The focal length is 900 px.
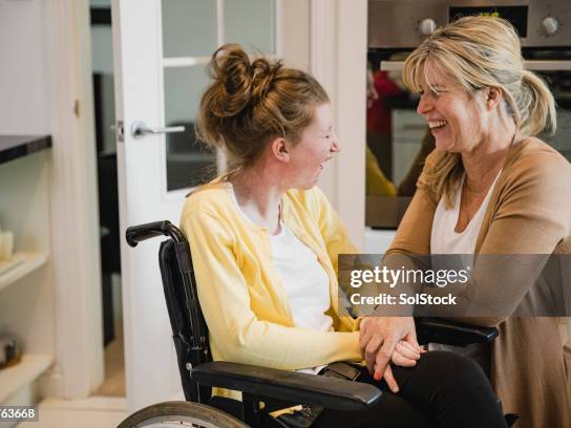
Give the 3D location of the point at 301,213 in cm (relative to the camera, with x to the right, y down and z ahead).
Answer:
(3, 0, 157)

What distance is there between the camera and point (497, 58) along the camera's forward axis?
4.91 feet

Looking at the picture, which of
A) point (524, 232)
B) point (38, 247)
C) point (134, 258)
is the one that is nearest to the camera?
point (524, 232)

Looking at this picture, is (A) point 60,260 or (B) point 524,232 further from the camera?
(A) point 60,260

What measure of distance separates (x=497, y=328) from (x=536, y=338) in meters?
0.14

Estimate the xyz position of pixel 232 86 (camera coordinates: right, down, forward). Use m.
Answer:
(-0.08, -0.20, 1.41)

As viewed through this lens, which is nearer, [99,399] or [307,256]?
[307,256]

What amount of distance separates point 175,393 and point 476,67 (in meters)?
1.21

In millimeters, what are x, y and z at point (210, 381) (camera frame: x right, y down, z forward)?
(-105, 235, 1268)

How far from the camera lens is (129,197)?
2.01m

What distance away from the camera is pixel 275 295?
1.43 m

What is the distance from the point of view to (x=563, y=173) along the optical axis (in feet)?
4.79

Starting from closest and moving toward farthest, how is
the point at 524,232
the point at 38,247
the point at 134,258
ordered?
1. the point at 524,232
2. the point at 134,258
3. the point at 38,247

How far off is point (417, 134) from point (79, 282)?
1000 millimetres

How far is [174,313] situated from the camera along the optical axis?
1.36 meters

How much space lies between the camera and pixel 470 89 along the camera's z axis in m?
1.51

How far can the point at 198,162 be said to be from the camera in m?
2.30

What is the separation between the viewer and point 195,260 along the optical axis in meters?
1.35

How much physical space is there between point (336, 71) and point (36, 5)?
2.59ft

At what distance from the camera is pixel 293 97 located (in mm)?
1417

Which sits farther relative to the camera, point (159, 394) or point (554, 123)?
point (159, 394)

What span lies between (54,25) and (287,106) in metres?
1.10

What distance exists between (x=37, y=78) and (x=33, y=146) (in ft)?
0.67
